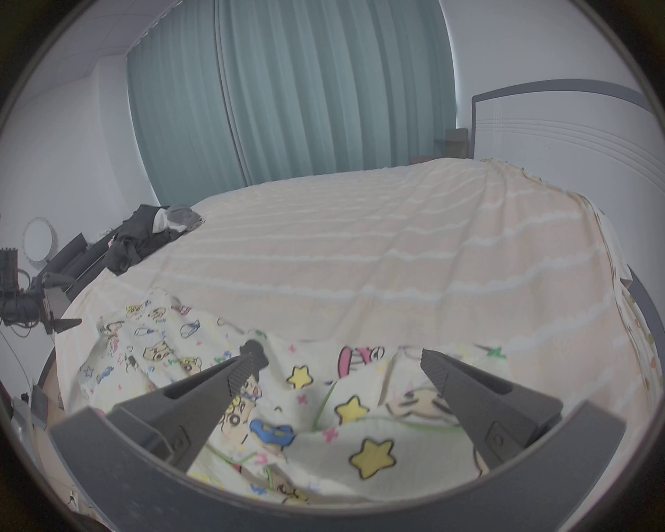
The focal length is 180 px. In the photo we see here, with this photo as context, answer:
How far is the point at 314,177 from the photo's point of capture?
3.278ft

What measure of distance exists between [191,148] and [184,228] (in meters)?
1.473

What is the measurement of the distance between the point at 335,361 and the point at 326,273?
0.136 meters

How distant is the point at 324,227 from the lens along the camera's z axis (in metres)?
0.387

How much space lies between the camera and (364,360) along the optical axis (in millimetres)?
143

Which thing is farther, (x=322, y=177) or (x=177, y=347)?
(x=322, y=177)

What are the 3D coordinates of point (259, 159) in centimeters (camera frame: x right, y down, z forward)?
(-61.2, -91.0, 132.9)

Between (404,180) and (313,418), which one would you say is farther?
(404,180)

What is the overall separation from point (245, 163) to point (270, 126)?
15.65 inches

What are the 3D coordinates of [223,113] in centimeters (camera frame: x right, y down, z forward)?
(-91.5, -128.6, 108.0)

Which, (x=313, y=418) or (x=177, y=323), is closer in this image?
(x=313, y=418)

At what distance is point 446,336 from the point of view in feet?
0.471

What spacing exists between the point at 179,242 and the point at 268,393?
25.12 inches

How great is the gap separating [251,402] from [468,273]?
0.902ft

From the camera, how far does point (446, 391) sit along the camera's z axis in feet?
0.202

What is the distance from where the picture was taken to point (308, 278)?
254mm

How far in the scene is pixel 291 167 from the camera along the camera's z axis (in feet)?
4.423

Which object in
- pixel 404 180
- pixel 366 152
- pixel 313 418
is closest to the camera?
pixel 313 418

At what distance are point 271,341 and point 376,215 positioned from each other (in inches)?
13.34

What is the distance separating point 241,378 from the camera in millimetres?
76

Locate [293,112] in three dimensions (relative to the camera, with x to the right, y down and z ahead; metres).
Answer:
(-0.282, -1.142, 1.070)

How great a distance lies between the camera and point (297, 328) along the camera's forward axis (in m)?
0.186

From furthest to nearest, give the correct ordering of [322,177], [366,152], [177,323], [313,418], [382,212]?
[366,152] → [322,177] → [382,212] → [177,323] → [313,418]
